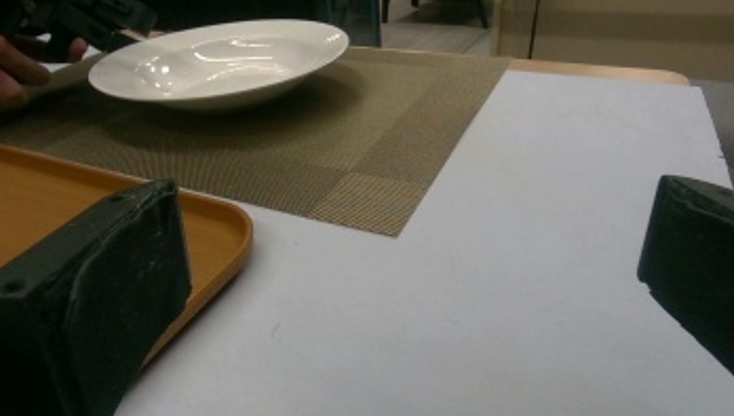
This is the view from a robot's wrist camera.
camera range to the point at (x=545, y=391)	15.2 cm
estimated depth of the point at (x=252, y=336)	18.3 cm
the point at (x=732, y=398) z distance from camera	14.4 cm
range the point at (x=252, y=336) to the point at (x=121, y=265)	12.1 cm
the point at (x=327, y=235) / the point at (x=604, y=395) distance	13.8 cm
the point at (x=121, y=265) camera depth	6.9 cm
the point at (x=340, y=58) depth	48.5 cm
